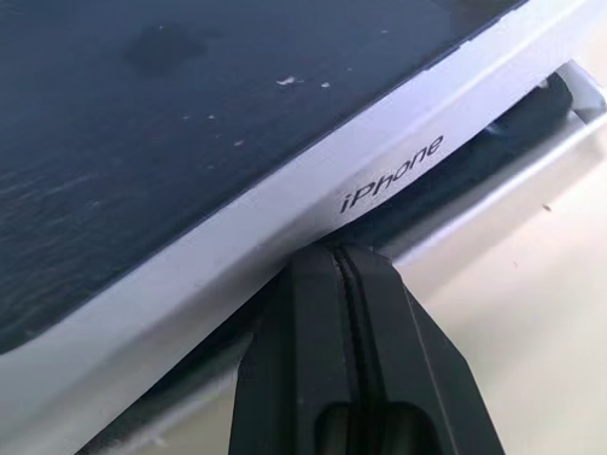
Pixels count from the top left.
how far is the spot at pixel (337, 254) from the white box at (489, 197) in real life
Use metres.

0.059 metres

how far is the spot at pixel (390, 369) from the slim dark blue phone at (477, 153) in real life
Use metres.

0.082 metres

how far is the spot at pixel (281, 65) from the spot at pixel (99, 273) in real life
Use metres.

0.049 metres

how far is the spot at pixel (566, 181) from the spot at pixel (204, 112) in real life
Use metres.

0.105 metres

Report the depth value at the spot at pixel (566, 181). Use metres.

0.134 metres

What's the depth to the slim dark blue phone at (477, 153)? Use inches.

4.9 inches

